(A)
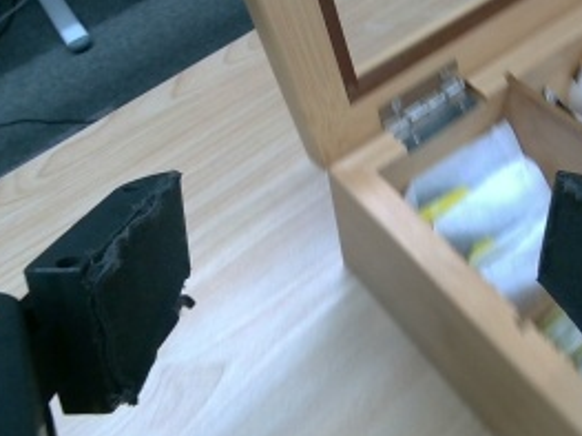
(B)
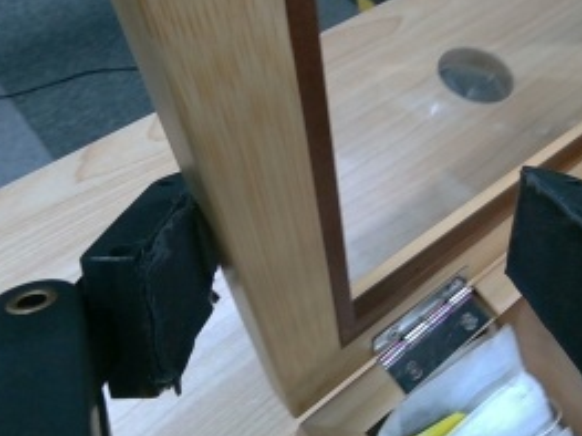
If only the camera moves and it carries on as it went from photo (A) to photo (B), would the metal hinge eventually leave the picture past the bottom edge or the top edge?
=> The bottom edge.
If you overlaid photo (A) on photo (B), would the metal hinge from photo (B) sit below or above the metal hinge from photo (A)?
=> Below.
